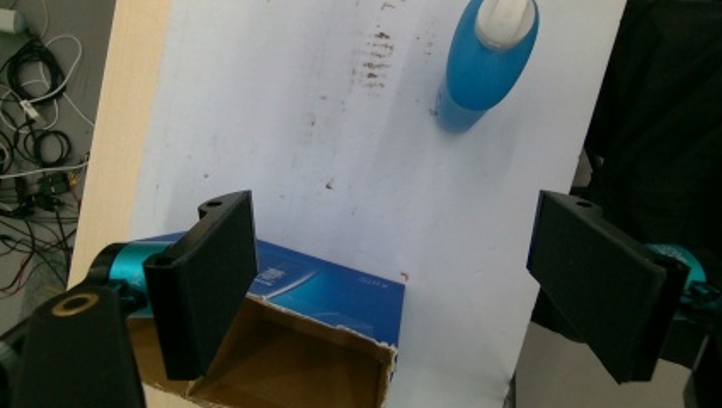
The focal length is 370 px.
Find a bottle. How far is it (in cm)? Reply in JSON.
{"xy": [498, 29], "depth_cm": 21.8}
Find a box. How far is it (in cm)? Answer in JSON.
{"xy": [307, 356], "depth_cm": 40.0}
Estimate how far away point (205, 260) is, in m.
0.07
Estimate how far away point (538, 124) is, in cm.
39.8
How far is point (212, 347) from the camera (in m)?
0.08
